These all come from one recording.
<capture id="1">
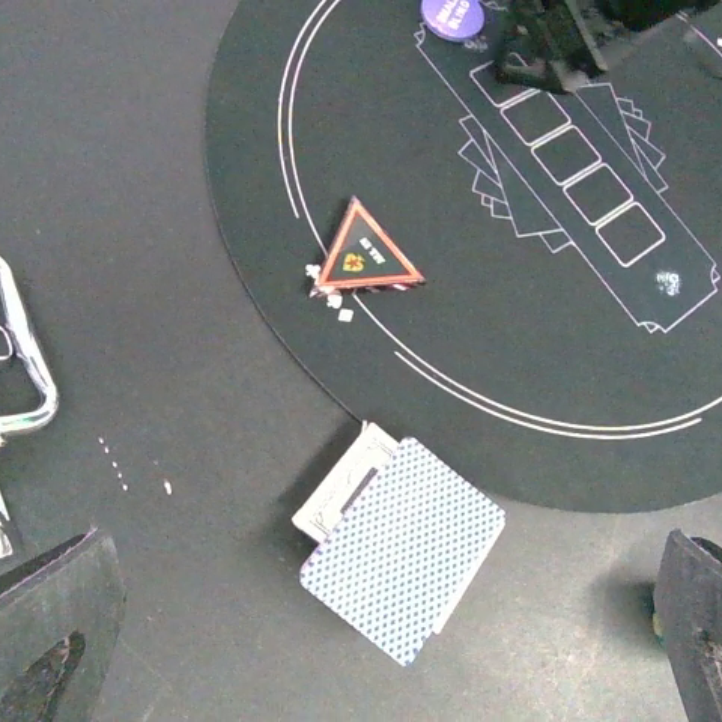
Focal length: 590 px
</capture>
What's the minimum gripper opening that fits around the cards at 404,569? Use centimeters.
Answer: around 8.7 cm
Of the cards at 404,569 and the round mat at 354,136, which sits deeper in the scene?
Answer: the round mat
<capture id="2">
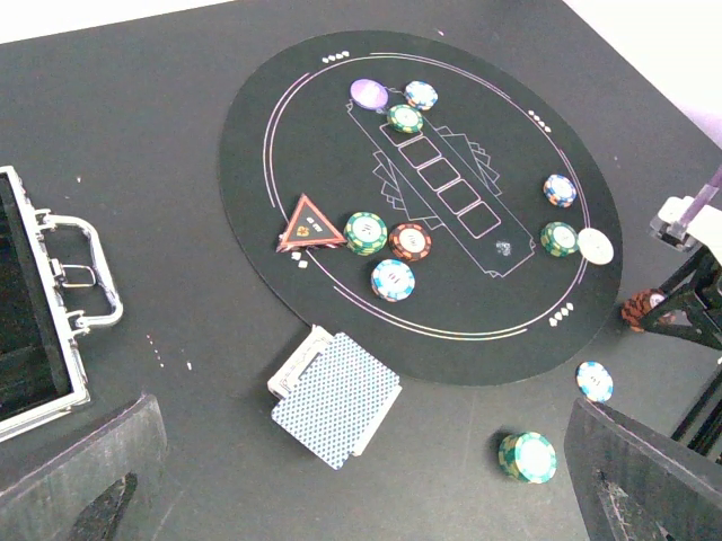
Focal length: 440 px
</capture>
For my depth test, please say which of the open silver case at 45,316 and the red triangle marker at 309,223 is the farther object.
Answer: the red triangle marker
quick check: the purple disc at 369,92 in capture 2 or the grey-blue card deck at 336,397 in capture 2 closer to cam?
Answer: the grey-blue card deck
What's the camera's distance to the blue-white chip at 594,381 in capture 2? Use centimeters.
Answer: around 44.3 cm
